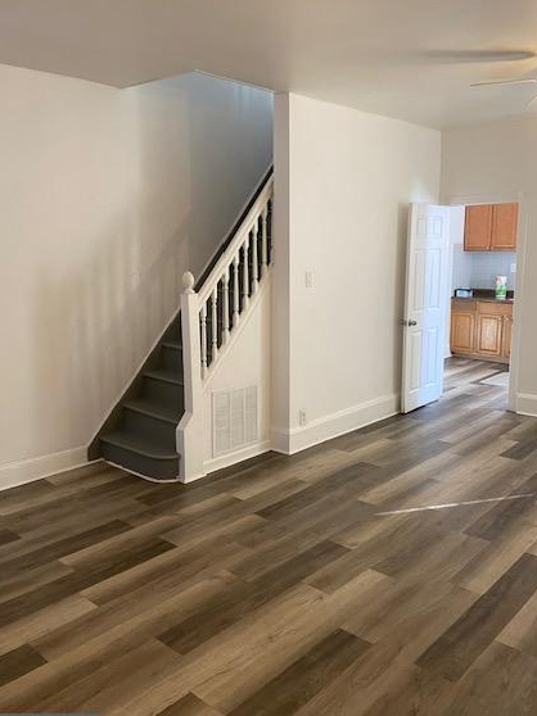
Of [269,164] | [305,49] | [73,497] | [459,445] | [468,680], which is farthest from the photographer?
[269,164]

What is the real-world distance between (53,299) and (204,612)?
8.33 feet

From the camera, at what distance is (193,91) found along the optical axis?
5.25 m

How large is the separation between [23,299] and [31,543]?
1.65m

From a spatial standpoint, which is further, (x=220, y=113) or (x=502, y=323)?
(x=502, y=323)

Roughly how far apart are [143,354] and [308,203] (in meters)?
1.84

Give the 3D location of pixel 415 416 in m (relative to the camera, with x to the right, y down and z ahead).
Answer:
(1.47, 0.58, 6.11)

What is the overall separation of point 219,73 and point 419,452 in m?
3.24

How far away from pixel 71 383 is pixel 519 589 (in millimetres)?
3278

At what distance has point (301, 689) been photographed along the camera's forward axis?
2345mm

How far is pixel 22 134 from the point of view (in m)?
4.06

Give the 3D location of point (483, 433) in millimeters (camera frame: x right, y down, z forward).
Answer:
(1946, 679, 5541)

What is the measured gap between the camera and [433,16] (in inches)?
117

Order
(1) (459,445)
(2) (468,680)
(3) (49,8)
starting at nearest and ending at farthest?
(2) (468,680)
(3) (49,8)
(1) (459,445)

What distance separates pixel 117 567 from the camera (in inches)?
127

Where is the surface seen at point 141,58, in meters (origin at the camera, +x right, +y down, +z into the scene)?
(-0.77, -1.83, 3.71)

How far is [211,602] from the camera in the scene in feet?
9.57

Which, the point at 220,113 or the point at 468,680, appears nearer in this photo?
the point at 468,680

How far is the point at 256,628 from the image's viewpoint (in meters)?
2.72

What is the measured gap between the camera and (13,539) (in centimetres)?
354

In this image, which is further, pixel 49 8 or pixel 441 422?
pixel 441 422

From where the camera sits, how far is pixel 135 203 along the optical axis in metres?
4.84

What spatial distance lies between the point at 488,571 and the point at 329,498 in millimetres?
1179
